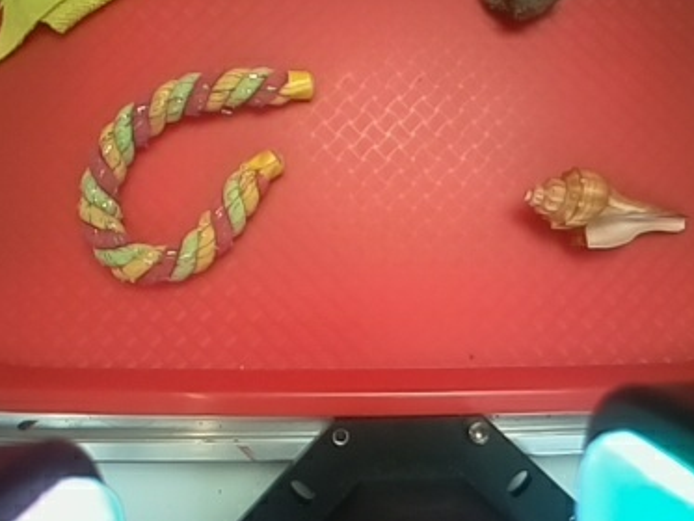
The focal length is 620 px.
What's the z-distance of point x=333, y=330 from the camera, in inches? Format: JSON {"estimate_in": 11.1}
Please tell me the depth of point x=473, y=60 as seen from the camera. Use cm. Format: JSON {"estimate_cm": 29.0}
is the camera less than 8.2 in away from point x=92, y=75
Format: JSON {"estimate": false}
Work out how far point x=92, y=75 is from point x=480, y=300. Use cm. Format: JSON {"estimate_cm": 21.3}
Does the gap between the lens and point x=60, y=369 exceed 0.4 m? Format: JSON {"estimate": false}
